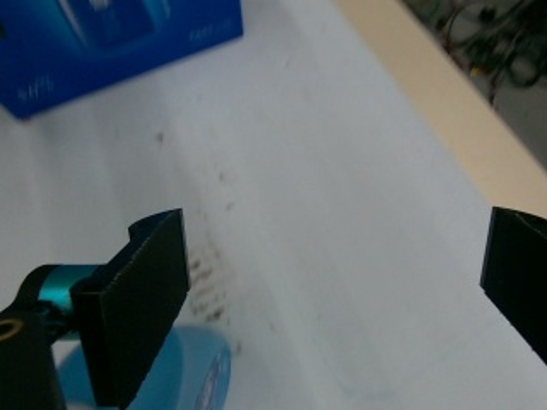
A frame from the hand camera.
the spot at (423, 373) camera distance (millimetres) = 285
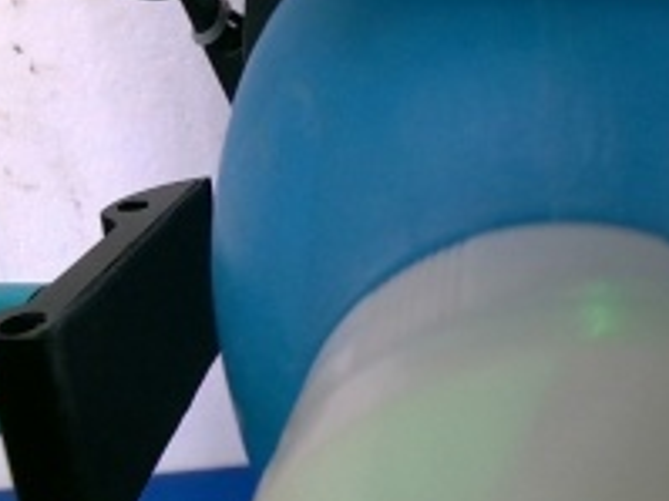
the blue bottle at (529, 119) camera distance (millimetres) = 63
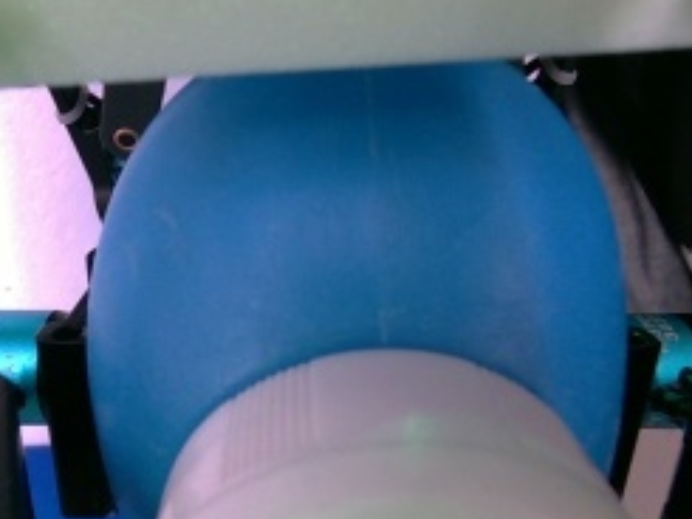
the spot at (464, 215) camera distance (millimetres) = 80
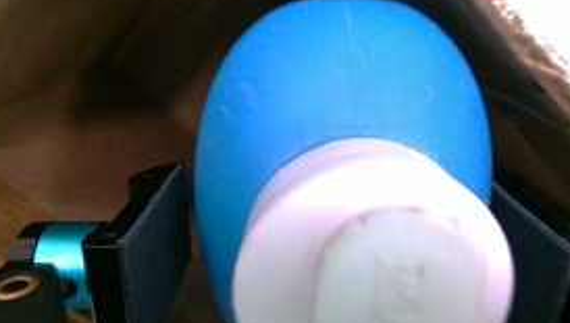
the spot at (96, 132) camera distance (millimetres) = 151
